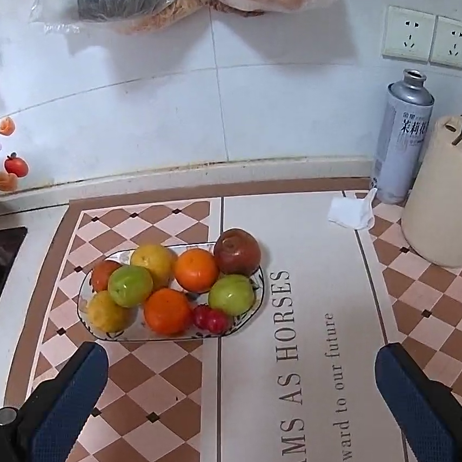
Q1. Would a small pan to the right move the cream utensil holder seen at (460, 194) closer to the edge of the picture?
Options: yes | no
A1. no

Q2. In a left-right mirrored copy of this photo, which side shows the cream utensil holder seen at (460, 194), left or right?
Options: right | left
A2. left

